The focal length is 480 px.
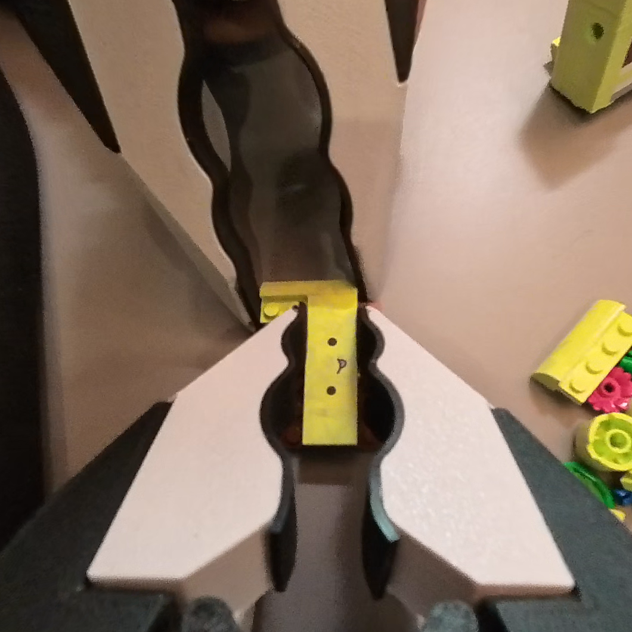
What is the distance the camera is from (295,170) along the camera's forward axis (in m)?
0.187

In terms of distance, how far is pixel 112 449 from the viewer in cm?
8.3

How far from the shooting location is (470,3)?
0.204 meters

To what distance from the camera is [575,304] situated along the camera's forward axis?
0.156 meters

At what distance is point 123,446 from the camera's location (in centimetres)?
8.4

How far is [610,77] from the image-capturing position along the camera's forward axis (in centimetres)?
16.4

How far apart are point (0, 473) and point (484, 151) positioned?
0.622 feet

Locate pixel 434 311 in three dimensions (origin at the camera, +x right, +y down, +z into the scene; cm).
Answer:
(4.0, -0.1, 16.1)

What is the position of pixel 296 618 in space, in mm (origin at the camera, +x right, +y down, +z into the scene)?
(-5, 88, 133)

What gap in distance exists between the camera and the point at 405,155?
183mm

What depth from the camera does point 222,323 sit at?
0.552 ft

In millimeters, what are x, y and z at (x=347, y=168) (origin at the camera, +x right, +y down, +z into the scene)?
(9, -39, 135)

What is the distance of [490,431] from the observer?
0.280 feet
